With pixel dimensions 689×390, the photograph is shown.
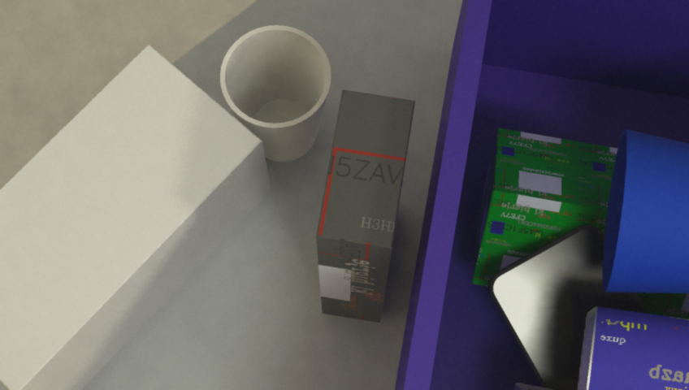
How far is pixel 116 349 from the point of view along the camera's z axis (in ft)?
2.491

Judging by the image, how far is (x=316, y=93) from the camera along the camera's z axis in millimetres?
773

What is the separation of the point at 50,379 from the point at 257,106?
23.4cm

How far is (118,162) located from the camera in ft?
2.293

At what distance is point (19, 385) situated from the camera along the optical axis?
2.164 feet

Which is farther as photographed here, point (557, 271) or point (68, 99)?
point (68, 99)

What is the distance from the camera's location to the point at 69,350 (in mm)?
682

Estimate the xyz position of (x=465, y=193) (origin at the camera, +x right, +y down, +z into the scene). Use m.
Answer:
(0.082, -0.001, 0.793)

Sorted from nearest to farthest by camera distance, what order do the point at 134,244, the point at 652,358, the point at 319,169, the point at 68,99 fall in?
the point at 652,358 → the point at 134,244 → the point at 319,169 → the point at 68,99

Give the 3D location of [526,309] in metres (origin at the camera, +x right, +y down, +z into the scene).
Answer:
(0.107, 0.067, 0.690)

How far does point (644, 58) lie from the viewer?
2.517 feet

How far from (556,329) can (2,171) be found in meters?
1.104

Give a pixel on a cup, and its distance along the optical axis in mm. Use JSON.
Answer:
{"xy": [278, 88], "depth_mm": 800}

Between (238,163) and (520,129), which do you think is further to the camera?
(520,129)

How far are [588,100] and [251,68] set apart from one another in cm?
23.4

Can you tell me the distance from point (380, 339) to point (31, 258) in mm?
229

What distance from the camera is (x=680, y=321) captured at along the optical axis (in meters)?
0.615

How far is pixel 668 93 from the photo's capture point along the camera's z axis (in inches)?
31.92
